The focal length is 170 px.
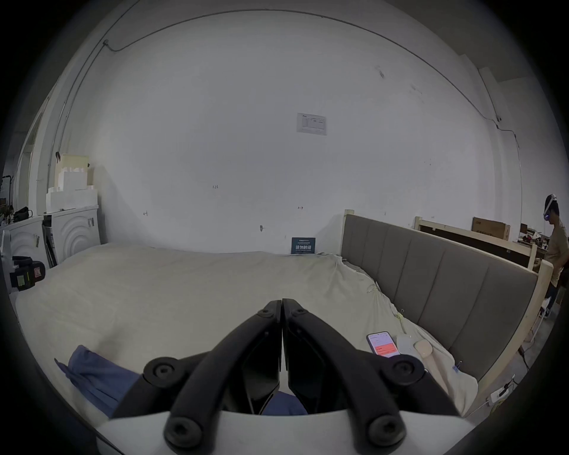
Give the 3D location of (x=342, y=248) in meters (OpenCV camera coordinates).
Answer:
(0.398, 0.144, 1.123)

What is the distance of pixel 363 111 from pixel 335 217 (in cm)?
93.7

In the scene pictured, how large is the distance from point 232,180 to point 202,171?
0.778 ft

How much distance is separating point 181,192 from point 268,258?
0.805 meters

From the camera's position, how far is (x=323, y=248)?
1253mm

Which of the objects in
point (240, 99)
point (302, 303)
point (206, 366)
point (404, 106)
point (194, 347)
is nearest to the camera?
point (206, 366)

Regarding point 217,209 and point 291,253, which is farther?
point 291,253

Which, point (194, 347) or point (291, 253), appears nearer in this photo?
point (194, 347)

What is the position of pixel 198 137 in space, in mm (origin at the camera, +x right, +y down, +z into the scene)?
(-634, -662, 1020)

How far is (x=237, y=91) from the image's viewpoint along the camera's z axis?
975 mm

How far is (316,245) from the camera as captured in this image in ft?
4.083

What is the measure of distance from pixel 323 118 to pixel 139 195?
1.593m

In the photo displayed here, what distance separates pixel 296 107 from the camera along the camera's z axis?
3.428 ft

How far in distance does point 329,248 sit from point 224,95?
1448 millimetres

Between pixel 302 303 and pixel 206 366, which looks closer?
pixel 206 366

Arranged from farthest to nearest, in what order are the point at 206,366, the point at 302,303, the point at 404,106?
the point at 404,106 > the point at 302,303 > the point at 206,366

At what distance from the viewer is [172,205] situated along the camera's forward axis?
1.086 metres

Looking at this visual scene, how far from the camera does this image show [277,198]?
3.804 feet

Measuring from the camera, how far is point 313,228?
1220 millimetres

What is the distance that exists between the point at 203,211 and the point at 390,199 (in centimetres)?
148.4

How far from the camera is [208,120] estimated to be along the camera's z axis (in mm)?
1001

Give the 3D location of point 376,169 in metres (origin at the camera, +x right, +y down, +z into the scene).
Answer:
(0.736, -0.473, 1.179)

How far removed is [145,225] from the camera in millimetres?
1084
